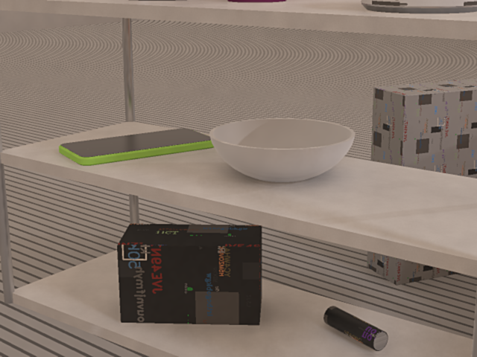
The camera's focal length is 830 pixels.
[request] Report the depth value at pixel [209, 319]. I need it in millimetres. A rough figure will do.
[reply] 769 mm
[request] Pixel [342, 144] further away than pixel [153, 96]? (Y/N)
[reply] N
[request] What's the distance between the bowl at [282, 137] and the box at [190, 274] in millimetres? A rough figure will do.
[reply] 151 mm
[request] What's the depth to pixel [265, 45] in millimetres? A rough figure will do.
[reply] 3048 mm
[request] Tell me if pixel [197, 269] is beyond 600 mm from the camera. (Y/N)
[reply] Y
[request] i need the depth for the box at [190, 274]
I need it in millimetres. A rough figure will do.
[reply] 758 mm
